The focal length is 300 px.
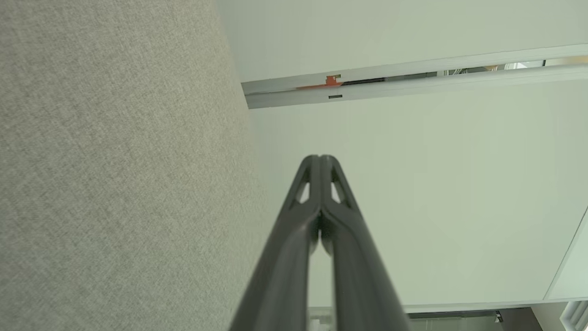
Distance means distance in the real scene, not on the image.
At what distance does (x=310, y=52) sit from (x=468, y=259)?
86.0 cm

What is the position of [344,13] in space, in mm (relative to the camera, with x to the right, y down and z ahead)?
(111, -332, 627)

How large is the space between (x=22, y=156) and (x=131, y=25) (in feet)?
0.388

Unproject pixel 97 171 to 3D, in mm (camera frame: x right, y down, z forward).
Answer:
(-116, 3, 181)

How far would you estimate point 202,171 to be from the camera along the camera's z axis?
11.38 inches

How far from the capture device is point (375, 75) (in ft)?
2.283

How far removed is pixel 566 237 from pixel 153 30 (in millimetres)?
1207

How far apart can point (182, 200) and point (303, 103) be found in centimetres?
55.5

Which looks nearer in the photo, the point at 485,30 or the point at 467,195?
the point at 485,30

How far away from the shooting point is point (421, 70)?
674 mm

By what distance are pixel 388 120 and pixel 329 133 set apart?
158mm

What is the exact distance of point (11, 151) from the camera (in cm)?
13.8

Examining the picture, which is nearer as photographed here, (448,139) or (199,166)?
(199,166)

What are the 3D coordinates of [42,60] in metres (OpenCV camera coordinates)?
(-0.128, -0.053, 0.151)

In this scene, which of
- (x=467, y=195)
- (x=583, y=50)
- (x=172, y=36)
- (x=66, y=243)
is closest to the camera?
(x=66, y=243)

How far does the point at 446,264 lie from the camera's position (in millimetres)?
1019

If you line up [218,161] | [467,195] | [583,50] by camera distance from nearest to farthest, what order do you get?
[218,161] < [583,50] < [467,195]

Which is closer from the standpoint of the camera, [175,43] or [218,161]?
[175,43]

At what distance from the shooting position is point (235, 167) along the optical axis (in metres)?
0.365

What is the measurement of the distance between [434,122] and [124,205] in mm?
733

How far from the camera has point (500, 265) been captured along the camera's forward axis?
0.986 m

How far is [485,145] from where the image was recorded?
0.757 meters

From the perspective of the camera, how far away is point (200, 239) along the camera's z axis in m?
0.281
